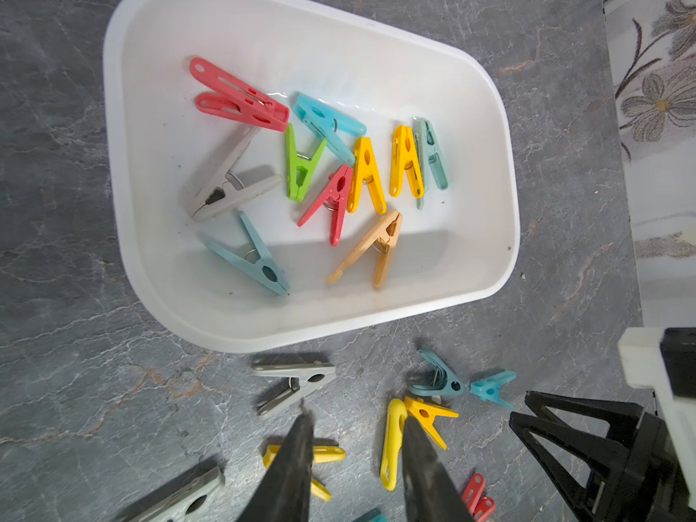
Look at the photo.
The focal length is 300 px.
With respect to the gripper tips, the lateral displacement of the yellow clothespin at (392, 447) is 1.0 centimeters right.
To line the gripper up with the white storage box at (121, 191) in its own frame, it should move 9.1 centimeters left and 5.9 centimeters up.
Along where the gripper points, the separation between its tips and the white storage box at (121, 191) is 5.1 centimeters.
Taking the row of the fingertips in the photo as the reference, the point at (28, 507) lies below it.
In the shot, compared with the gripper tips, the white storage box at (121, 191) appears higher.
